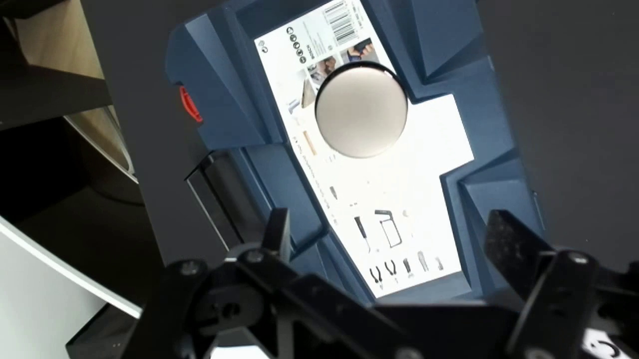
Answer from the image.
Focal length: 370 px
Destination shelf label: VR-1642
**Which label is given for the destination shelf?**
The destination shelf label is VR-1642.

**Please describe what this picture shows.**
A view from above, with dark gripper fingers at the lower edge, shows a navy-blue plastic case with a white printed label and a round, silvery object resting on it, all on a dark surface.

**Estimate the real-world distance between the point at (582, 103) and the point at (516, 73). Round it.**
8 cm

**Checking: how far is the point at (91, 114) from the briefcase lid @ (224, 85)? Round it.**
102 cm

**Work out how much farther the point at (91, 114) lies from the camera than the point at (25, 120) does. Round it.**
47 cm

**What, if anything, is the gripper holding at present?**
The gripper does not appear to be holding anything.

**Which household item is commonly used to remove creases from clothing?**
A clothes iron

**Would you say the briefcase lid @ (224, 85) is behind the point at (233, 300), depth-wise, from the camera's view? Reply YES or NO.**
YES

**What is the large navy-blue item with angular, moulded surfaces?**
A hard-plastic tool case

